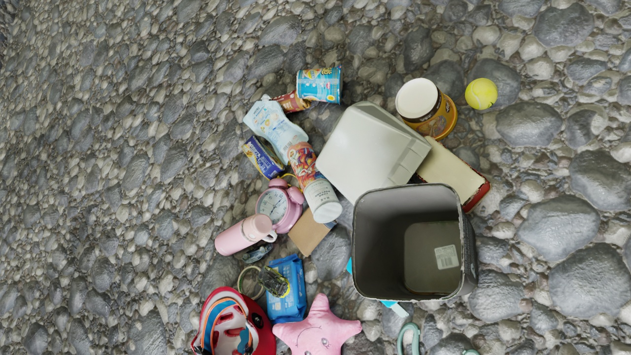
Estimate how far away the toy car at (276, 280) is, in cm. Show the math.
Edges: (259, 271), (288, 293)
Real size across the view: about 8.4 cm
Apparent size = sqrt((288 - 259)^2 + (293 - 271)^2) = 36 px
Focal length: about 450 px
Distance = focal length * real size / apparent size = 450 * 8.4 / 36 = 105.0 cm
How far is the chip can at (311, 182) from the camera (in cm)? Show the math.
Edges: (298, 142), (332, 221)
Real size across the view: about 20.8 cm
Apparent size = sqrt((332 - 298)^2 + (221 - 142)^2) = 86 px
Distance = focal length * real size / apparent size = 450 * 20.8 / 86 = 108.8 cm
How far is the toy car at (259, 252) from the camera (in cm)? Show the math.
Edges: (243, 261), (273, 244)
Real size across the view: about 8.8 cm
Apparent size = sqrt((273 - 243)^2 + (261 - 244)^2) = 34 px
Distance = focal length * real size / apparent size = 450 * 8.8 / 34 = 116.5 cm
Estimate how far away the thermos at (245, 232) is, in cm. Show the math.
Edges: (214, 243), (272, 225)
Real size across the view: about 15.4 cm
Apparent size = sqrt((272 - 214)^2 + (243 - 225)^2) = 61 px
Distance = focal length * real size / apparent size = 450 * 15.4 / 61 = 113.6 cm
